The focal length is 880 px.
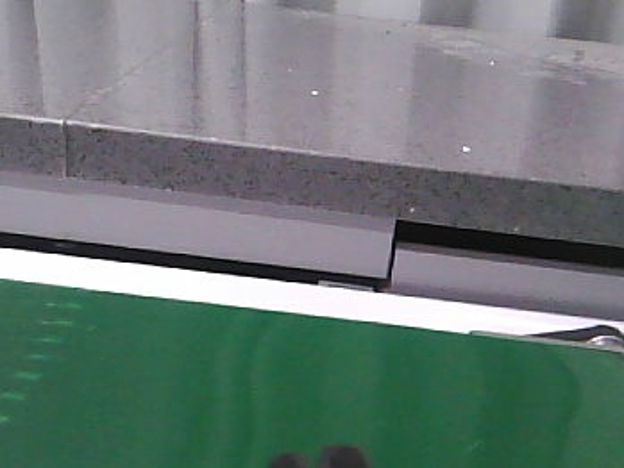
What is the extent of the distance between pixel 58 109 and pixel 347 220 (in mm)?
205

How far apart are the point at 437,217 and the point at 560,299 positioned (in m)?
0.11

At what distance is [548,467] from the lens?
0.32m

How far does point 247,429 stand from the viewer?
1.066 ft

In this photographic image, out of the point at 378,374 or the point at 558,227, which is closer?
the point at 378,374

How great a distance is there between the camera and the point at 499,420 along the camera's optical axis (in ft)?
1.14

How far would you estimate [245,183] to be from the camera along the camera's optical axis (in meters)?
0.57

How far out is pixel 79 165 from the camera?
0.57 metres

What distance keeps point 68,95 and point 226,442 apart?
0.38 m

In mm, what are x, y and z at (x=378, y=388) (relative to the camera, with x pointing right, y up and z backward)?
(27, -64, -360)

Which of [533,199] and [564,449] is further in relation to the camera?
[533,199]

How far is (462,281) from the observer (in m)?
0.61

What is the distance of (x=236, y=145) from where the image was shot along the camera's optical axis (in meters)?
0.56

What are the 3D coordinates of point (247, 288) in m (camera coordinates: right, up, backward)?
(-0.043, -0.037, -0.589)

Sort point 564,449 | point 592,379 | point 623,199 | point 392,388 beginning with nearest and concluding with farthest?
point 564,449
point 392,388
point 592,379
point 623,199

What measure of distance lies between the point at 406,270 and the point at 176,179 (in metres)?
0.17

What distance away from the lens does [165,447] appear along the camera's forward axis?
1.015 feet

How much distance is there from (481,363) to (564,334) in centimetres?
6.7

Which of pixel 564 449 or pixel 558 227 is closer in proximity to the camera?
pixel 564 449

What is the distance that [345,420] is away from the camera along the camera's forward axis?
0.34 metres

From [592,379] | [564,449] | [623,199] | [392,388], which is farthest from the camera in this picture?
[623,199]

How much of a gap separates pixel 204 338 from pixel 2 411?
94 millimetres

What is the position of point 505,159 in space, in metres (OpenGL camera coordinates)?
(0.129, 0.049, -0.595)
